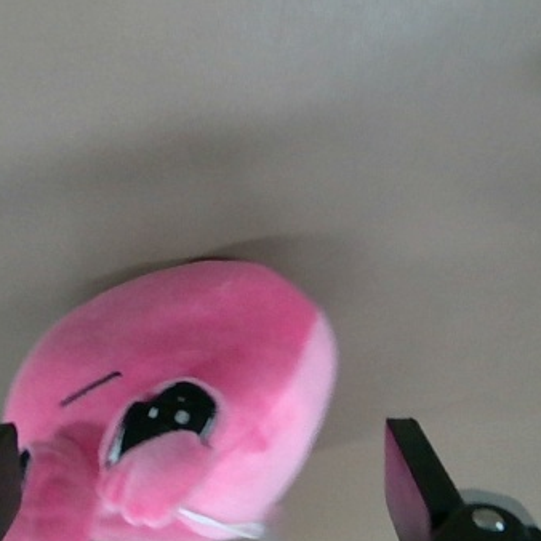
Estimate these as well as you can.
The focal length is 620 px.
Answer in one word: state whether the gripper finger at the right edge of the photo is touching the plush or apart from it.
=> Apart
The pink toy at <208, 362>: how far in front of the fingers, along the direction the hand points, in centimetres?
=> 11.2 cm
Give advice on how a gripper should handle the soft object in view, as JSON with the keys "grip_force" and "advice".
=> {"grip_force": "gentle", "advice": "Close the fingers around the plush body and squeeze just enough to compress the soft fabric without pulling on the white string."}
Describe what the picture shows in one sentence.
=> A pink plush toy with big dark eyes and a white string around it is in front of a plain greyish-beige surface, with dark gripper fingers visible at the lower edges.
